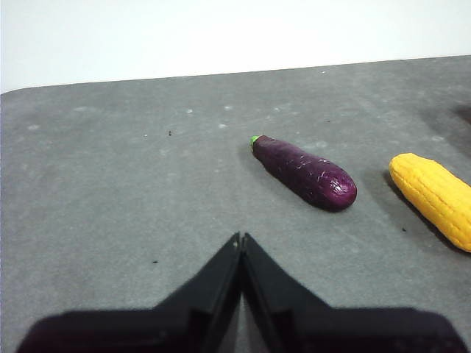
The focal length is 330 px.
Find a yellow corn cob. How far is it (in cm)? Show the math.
Pixel: (434, 197)
Edges: (421, 215), (457, 178)
Apparent span = √((457 - 421)² + (215 - 178)²) = 52 px
Real span ≈ 4.4 cm
Distance from the camera = focal length × real span / apparent span = 330 × 4.4 / 52 = 27.9 cm
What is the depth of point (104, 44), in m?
0.649
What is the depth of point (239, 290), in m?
0.119
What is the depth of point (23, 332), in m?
0.225
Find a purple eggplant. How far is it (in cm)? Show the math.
Pixel: (305, 173)
Edges: (292, 190), (310, 153)
Apparent span = √((310 - 292)² + (190 - 153)²) = 41 px
Real span ≈ 4.2 cm
Distance from the camera = focal length × real span / apparent span = 330 × 4.2 / 41 = 33.8 cm
